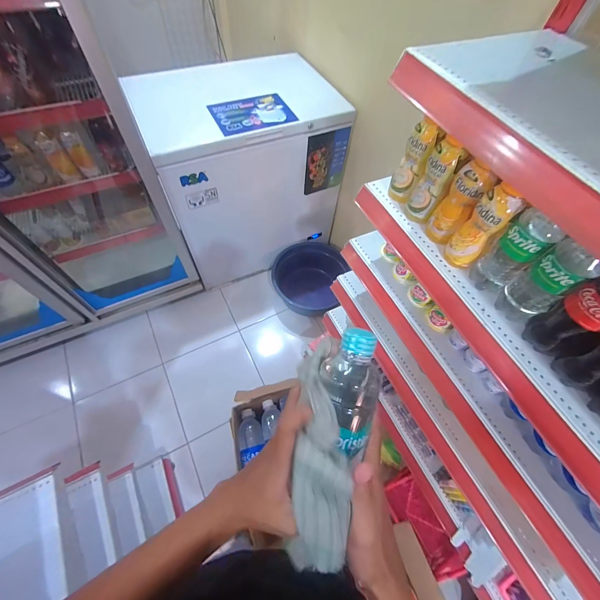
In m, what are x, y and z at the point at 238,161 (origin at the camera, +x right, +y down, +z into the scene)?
(-0.232, -0.532, 1.113)

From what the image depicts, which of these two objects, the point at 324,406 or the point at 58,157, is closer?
the point at 324,406

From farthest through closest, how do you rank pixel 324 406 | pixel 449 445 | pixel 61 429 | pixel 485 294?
pixel 61 429 → pixel 449 445 → pixel 485 294 → pixel 324 406

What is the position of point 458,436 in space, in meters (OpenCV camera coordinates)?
(0.392, 0.336, 0.727)

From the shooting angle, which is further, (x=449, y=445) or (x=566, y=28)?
(x=449, y=445)

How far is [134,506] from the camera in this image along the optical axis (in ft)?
2.97

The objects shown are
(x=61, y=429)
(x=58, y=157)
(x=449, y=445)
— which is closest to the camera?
(x=449, y=445)

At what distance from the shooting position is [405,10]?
106.5cm

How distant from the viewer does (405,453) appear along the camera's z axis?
0.96 metres

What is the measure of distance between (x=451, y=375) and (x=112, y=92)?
1.09m

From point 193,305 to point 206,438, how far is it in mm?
698

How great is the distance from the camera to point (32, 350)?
4.597 feet

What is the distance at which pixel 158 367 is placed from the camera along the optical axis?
4.915ft

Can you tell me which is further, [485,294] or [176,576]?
[485,294]

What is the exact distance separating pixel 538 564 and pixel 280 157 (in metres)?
1.38

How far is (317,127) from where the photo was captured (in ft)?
3.81

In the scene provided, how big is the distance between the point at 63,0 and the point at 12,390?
5.121 feet

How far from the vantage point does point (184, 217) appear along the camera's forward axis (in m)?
1.21

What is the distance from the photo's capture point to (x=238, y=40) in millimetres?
2048

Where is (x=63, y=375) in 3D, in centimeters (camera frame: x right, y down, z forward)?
(-115.7, 36.4, 146.2)

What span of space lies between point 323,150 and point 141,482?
4.971 feet

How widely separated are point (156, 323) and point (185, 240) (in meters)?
0.58

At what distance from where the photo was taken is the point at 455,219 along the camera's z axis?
1.655ft
